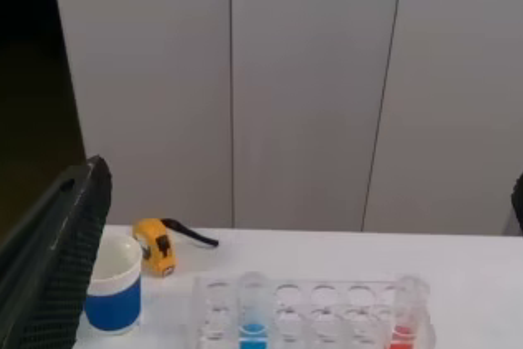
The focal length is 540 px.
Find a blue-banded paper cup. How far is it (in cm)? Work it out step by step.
Pixel: (115, 291)
Endpoints: (111, 331), (114, 235)
Size in the image = sqrt((114 - 111)**2 + (331 - 235)**2) = 96 px
True size ~ 10.3 cm
Depth = focal length * true size / size in the image = 540 * 10.3 / 96 = 57.9 cm
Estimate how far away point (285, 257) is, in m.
0.690
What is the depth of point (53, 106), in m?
2.722
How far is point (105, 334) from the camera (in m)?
0.582
